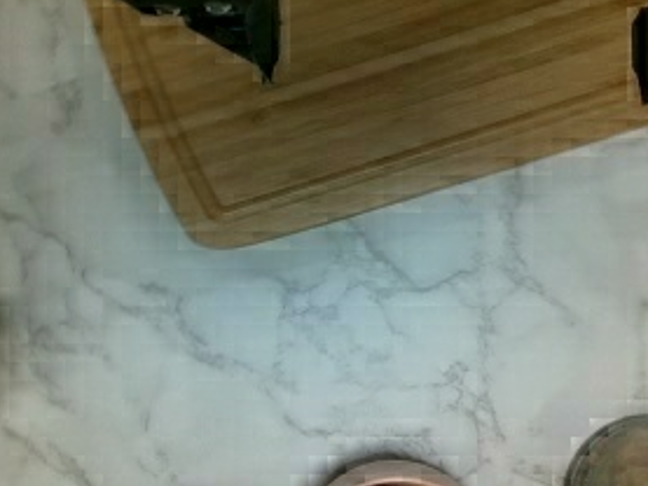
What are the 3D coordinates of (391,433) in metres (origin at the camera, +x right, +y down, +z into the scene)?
(0.037, 0.105, 0.401)

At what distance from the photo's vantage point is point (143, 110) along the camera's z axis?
39.0 cm

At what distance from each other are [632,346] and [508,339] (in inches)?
2.64

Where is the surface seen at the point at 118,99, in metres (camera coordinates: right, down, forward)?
(-0.118, -0.082, 0.409)

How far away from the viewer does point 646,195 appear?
0.40 m

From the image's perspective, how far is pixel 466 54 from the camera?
38.2 centimetres

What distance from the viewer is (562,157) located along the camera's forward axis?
0.40 m

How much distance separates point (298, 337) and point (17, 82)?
218 mm

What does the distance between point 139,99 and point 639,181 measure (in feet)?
0.91

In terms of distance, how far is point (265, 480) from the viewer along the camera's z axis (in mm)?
403

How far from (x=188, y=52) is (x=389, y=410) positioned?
0.22m

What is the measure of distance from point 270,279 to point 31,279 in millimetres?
136

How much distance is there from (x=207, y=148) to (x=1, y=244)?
0.13 m

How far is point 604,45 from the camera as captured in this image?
1.243 feet

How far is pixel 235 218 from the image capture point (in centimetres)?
39.0

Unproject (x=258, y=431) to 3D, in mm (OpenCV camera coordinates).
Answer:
(-36, 105, 404)

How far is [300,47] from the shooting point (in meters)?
0.38

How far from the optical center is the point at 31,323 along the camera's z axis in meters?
0.41
